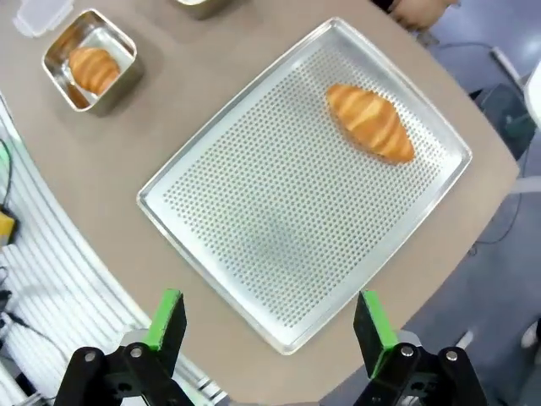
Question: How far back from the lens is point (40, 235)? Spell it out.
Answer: Five hundred forty-seven millimetres

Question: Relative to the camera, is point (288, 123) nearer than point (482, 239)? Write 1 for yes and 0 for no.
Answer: 1

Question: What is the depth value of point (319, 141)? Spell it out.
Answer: Four hundred eight millimetres

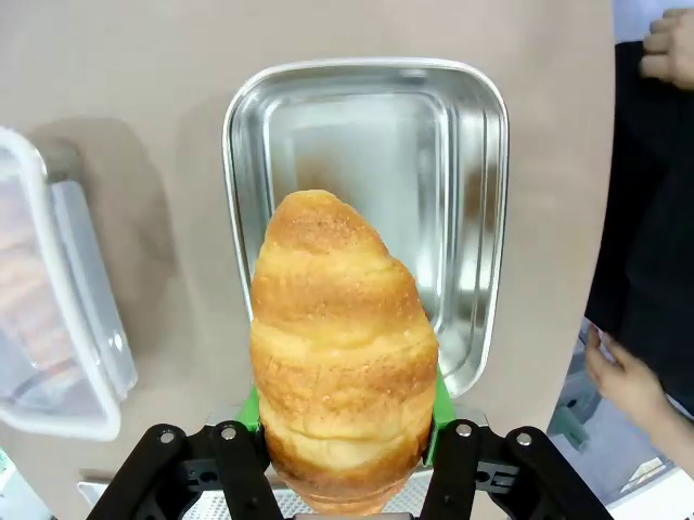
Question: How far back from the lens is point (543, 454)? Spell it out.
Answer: Eighty-seven millimetres

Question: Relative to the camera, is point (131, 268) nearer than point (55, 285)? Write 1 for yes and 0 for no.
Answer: 0

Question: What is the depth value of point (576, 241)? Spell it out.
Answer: Two hundred fifty-three millimetres

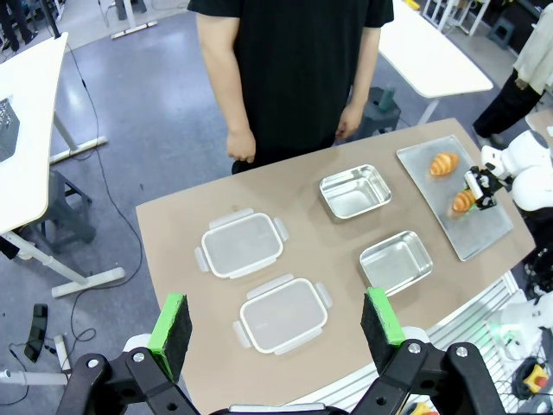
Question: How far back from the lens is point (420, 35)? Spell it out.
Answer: One thousand three hundred eighty-four millimetres

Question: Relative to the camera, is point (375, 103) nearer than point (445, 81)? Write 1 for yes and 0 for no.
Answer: 0

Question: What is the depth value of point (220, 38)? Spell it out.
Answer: Six hundred three millimetres

